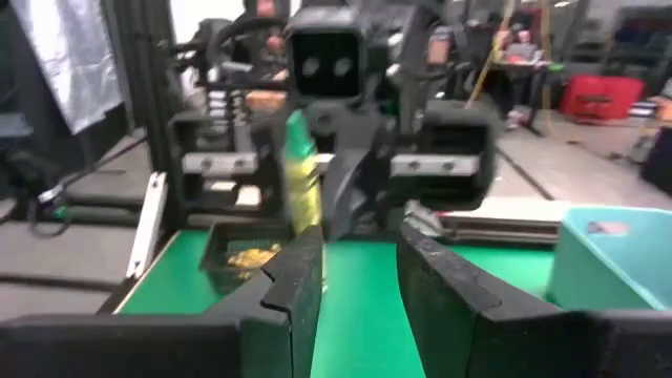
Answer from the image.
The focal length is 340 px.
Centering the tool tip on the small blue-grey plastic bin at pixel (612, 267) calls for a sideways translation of 10.7 inches to the right.
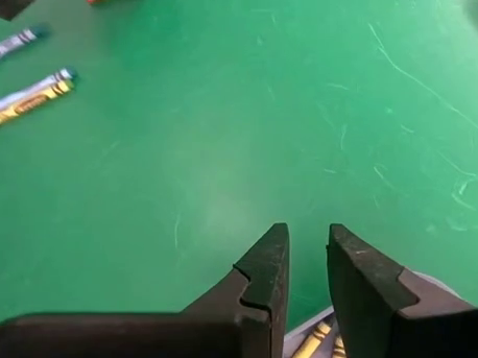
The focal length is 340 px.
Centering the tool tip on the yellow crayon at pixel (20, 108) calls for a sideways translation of 8.8 inches to the left.
